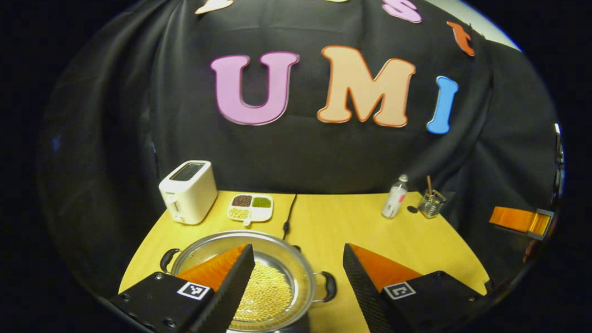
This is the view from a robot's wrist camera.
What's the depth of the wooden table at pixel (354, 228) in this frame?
Its depth is about 55.7 cm.
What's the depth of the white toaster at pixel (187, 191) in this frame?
Its depth is about 46.5 cm.
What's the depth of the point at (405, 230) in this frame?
Its depth is about 52.5 cm.
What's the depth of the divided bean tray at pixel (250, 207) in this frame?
Its depth is about 62.2 cm.
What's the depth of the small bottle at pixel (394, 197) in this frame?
Its depth is about 56.1 cm.
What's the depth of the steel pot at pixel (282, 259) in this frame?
Its depth is about 33.8 cm.
